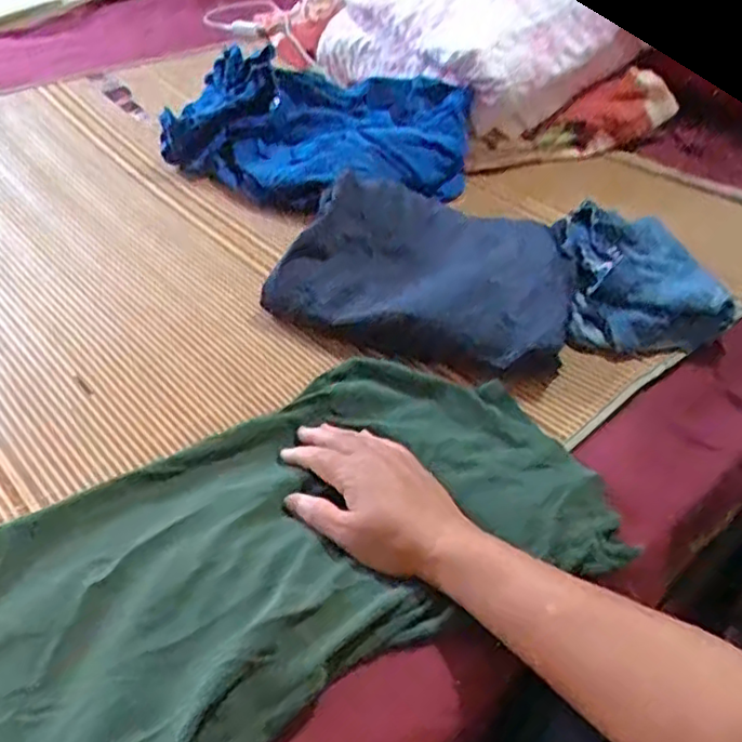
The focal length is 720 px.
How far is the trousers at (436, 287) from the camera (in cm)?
76.7
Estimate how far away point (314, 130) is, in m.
0.94
